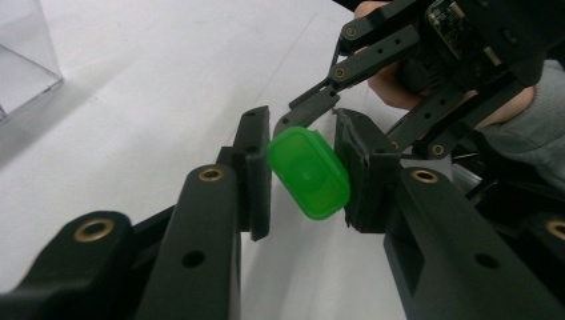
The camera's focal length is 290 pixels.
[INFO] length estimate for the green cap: 30 mm
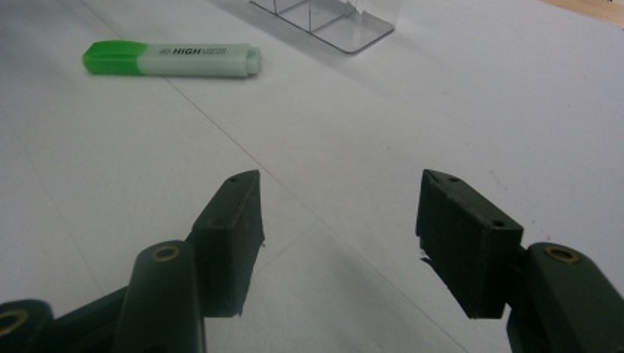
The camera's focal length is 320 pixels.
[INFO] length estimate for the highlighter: 122 mm
